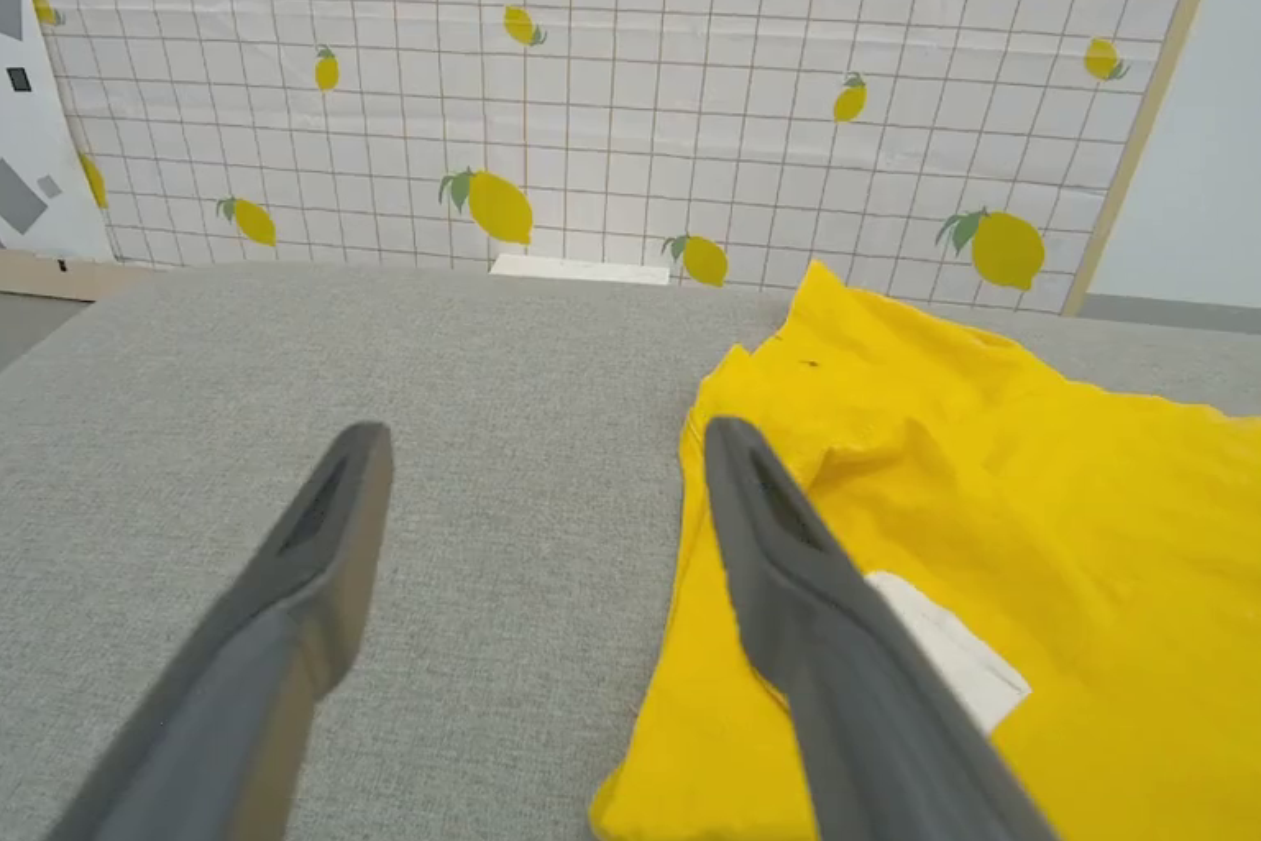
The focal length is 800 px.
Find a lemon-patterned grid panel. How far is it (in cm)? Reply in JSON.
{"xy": [588, 40], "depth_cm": 86.3}
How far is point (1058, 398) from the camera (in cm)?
35.0
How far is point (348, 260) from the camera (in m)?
1.08
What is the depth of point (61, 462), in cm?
34.5
